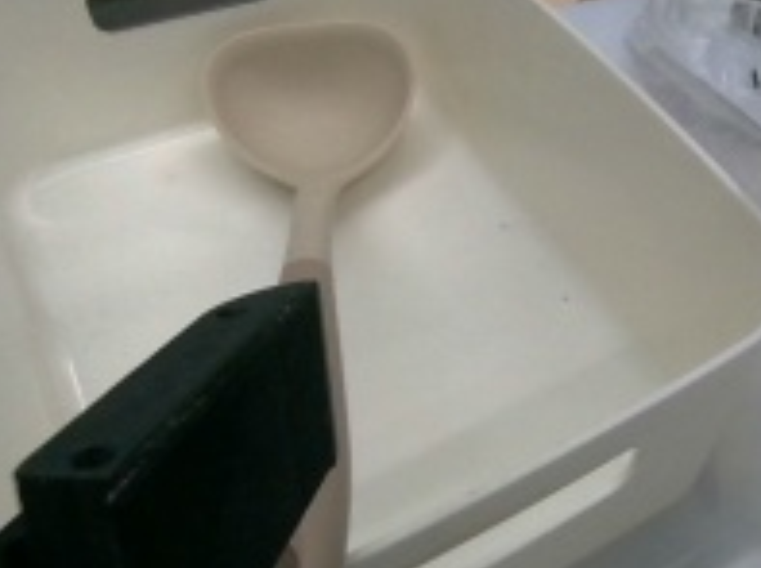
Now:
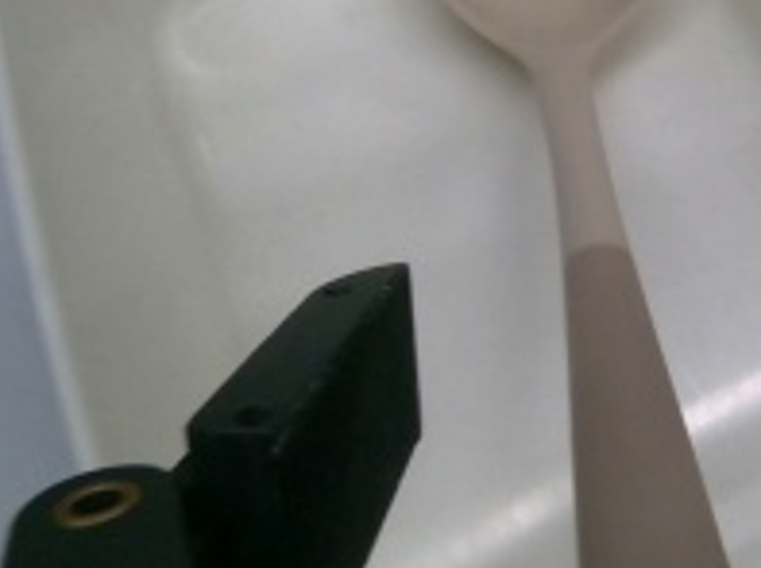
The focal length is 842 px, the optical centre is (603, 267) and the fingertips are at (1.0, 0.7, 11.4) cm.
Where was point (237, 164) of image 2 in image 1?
[68, 284]
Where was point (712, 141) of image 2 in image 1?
[454, 235]
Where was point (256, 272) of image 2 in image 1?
[78, 359]
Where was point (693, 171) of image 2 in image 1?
[438, 257]
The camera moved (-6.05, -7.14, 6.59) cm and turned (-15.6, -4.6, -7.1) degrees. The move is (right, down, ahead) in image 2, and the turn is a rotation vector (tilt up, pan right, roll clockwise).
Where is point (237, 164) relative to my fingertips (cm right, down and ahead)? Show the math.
In image 1: (68, 284)
Lens distortion: small
Without the rotation = (68, 284) rotated by (15.6, 4.6, 7.1) degrees = (155, -8)
Disparity in y = -8 − 164 = -172 px
Pixels from centre = -8 − 267 = -275 px
Depth = (focal length × move down − pixels from centre × move ahead) / disparity = (842 × (-7.14) − (-275) × 6.59) / (-172) = (-6011.88 − (-1812.25)) / (-172) = -4199.63 / (-172) = 24.4 cm
Right of the camera = (x − centre x) × depth / focal length = (237 − 603) × 24.4 / 842 = -10.6 cm
Down from the camera = (y − centre y) × depth / focal length = (164 − 267) × 24.4 / 842 = -3.0 cm
From the fingertips = (right, down, depth) − fingertips = (-10.6, -3.0, 24.4) − (1.0, 0.7, 11.4) = (-11.6, -3.7, 13.0) cm
Between the fingers? no
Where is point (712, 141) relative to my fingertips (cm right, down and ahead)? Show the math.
In image 1: (454, 235)
Lens distortion: small
Without the rotation = (454, 235) rotated by (15.6, 4.6, 7.1) degrees = (537, -16)
Disparity in x = 537 − 712 = -175 px
Pixels from centre = 537 − 603 = -66 px
Depth = (focal length × move right − pixels from centre × move ahead) / disparity = (842 × (-6.05) − (-66) × 6.59) / (-175) = (-5094.1 − (-434.94)) / (-175) = -4659.16 / (-175) = 26.6 cm
Right of the camera = (x − centre x) × depth / focal length = (712 − 603) × 26.6 / 842 = 3.4 cm
Down from the camera = (y − centre y) × depth / focal length = (141 − 267) × 26.6 / 842 = -4.0 cm
From the fingertips = (right, down, depth) − fingertips = (3.4, -4.0, 26.6) − (1.0, 0.7, 11.4) = (2.4, -4.7, 15.2) cm
Between the fingers? no
